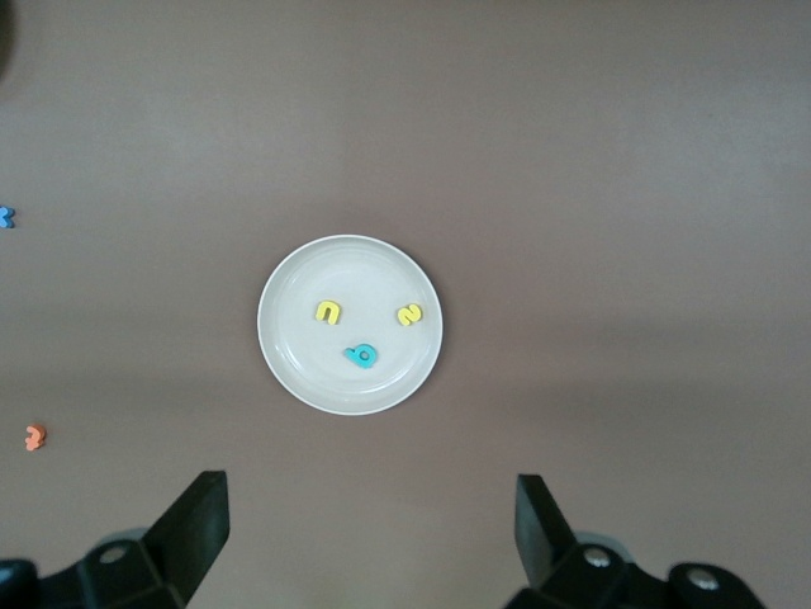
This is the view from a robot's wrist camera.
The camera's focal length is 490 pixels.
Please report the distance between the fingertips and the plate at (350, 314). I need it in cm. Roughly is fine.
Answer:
39 centimeters
